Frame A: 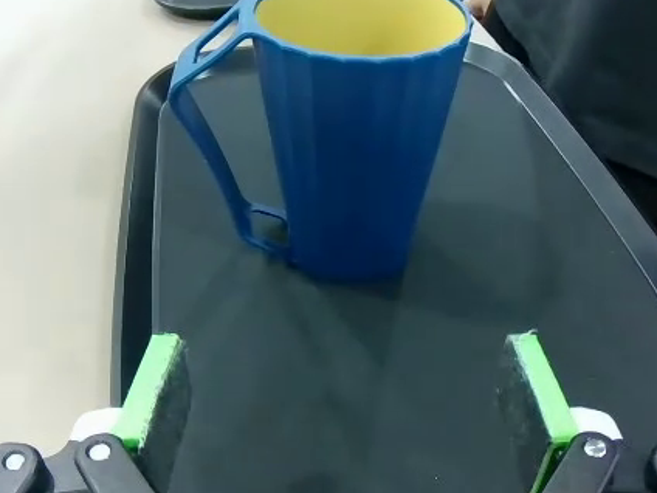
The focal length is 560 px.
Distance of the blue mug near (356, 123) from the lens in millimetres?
around 180 mm

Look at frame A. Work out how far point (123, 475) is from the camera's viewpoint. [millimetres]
around 84 mm

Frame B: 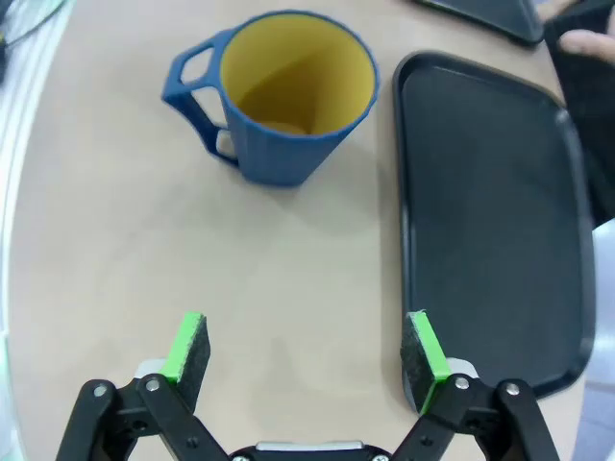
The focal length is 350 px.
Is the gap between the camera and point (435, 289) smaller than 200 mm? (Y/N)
N

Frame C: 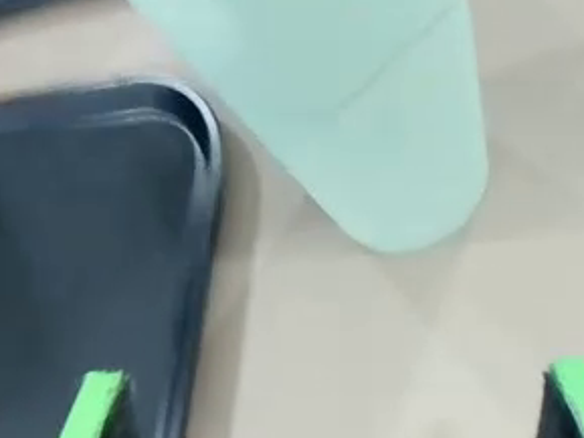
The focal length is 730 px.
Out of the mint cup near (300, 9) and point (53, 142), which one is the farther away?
point (53, 142)

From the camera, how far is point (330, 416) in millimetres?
around 249 mm

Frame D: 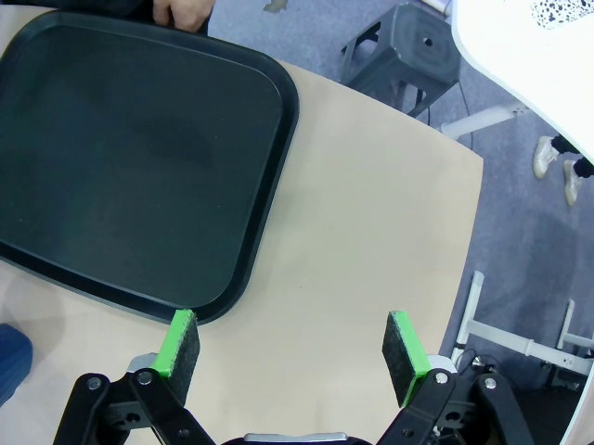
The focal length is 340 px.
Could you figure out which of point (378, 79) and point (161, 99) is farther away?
point (378, 79)

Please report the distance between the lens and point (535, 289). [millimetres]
around 1499 mm

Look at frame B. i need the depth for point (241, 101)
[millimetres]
around 212 mm

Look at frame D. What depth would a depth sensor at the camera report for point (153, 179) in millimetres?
around 286 mm

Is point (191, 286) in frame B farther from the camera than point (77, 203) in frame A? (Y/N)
N

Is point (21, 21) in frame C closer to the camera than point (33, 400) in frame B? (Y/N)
N

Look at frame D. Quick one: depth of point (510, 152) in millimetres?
around 1448 mm

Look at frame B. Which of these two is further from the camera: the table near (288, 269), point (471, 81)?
point (471, 81)

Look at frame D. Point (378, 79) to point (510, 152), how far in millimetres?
around 945 mm

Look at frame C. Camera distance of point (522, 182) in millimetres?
around 259 mm

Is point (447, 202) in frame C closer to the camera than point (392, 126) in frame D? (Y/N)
Y

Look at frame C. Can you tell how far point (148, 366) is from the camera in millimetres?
around 281 mm

